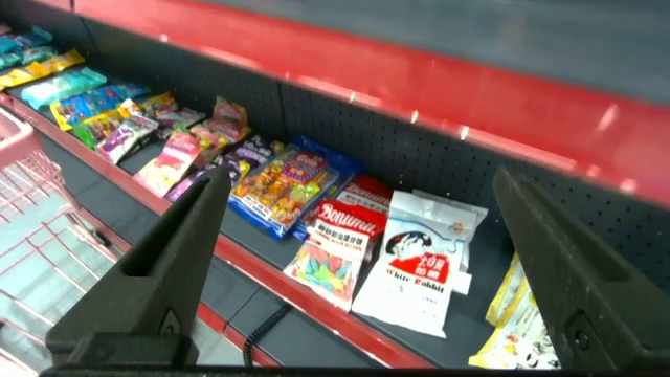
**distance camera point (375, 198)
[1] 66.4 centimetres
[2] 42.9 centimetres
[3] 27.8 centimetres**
[1]

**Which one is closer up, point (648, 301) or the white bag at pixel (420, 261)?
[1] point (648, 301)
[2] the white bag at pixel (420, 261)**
[1]

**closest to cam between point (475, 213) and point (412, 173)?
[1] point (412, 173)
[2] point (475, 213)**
[2]

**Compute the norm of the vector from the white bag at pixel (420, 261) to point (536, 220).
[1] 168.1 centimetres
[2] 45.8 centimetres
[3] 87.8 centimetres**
[2]

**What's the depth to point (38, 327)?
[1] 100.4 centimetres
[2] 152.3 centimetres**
[1]

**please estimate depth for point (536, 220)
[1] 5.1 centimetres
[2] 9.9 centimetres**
[2]

